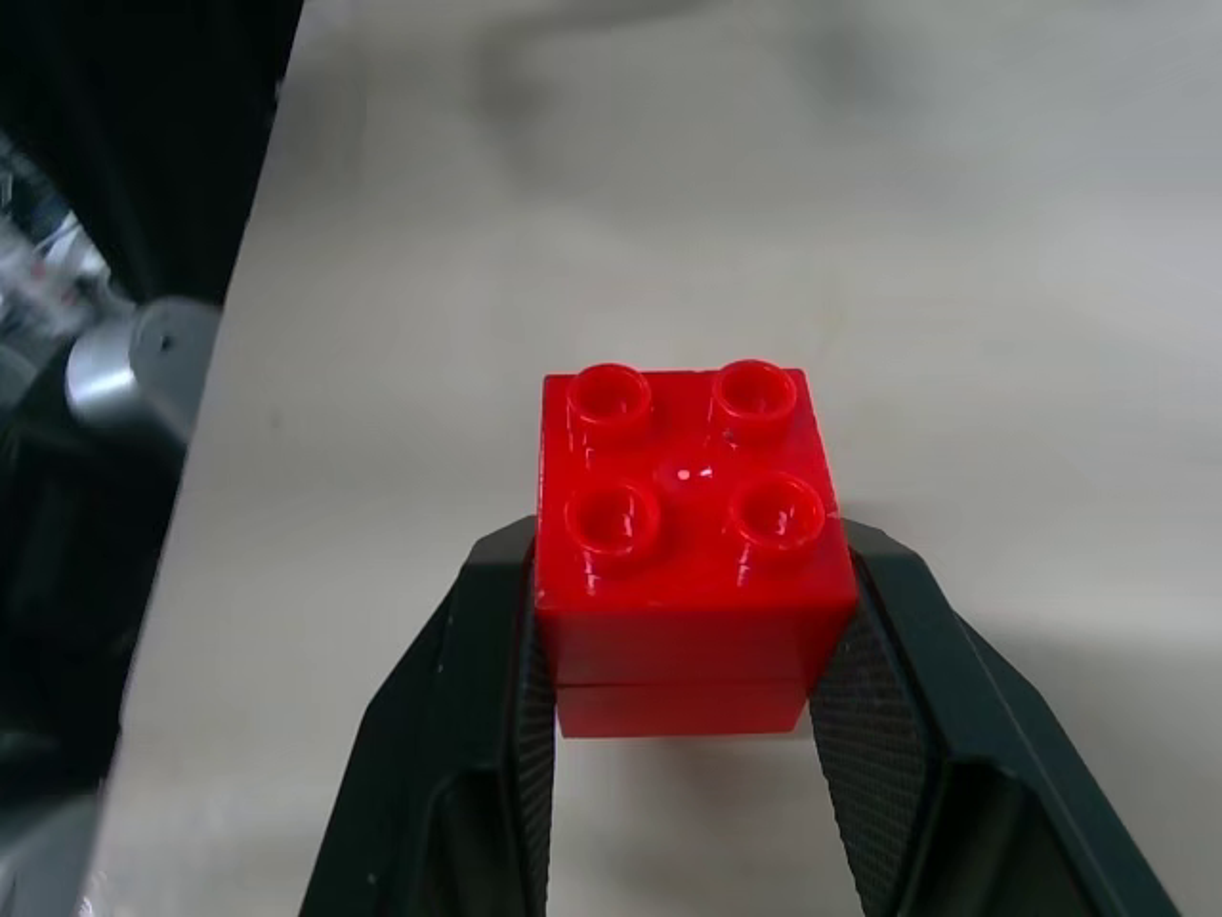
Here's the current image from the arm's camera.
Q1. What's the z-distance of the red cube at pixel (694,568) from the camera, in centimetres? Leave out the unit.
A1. 7.3

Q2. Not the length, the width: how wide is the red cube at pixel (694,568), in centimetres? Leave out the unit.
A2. 3.0

